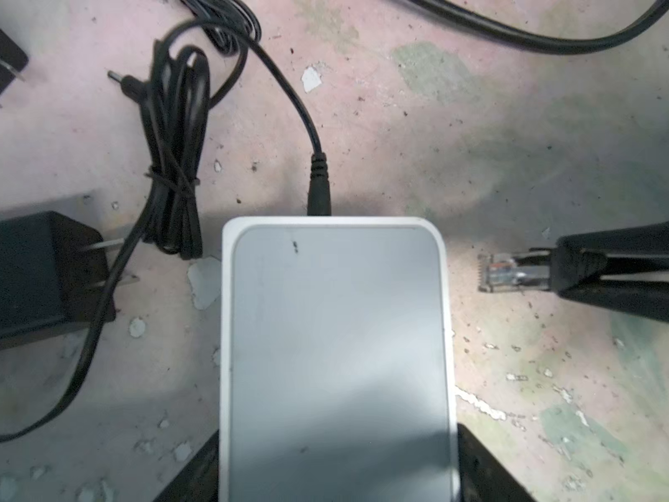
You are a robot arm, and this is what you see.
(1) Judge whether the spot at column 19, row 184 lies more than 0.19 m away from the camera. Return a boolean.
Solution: false
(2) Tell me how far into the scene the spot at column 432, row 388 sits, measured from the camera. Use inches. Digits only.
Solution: 3.2
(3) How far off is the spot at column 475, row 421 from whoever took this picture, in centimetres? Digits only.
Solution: 12.0
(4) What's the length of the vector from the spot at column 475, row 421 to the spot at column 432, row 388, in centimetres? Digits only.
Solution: 6.0
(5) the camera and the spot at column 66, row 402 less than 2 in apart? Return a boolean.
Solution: false
